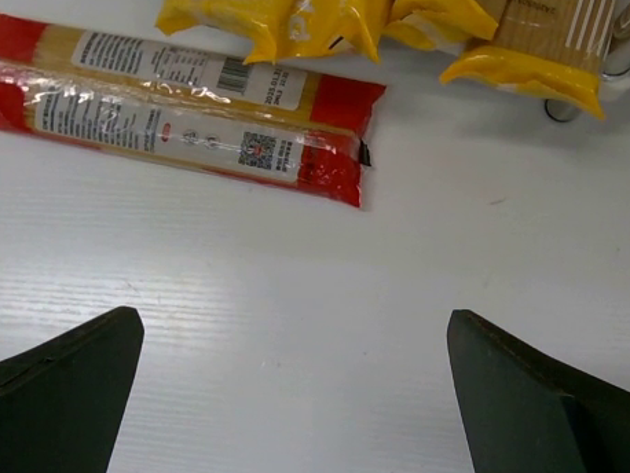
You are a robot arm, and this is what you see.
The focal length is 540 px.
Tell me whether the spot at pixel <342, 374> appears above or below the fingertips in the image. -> The spot at pixel <342, 374> appears below the fingertips in the image.
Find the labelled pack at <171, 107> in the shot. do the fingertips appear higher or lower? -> In the shot, the fingertips appear lower than the labelled pack at <171, 107>.
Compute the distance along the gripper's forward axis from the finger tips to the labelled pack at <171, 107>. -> Close to 23.0cm.
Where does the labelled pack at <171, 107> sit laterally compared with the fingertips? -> Close to 9.3cm to the left.
